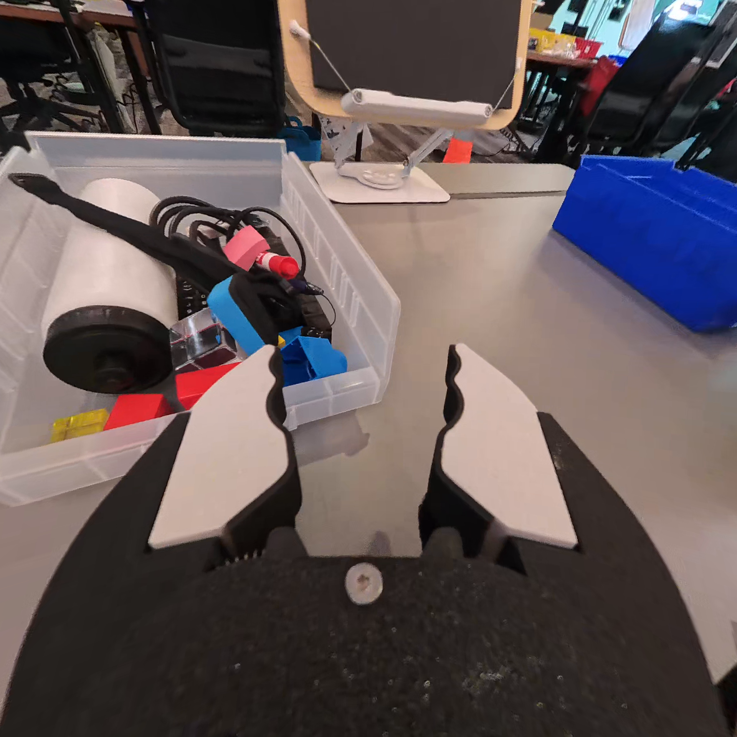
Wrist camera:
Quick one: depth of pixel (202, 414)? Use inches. 3.4
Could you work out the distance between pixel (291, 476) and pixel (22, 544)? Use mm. 203
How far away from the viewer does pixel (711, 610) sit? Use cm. 18.5
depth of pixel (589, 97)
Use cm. 228.4
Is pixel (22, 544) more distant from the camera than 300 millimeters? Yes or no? no
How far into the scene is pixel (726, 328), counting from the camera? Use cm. 39.2
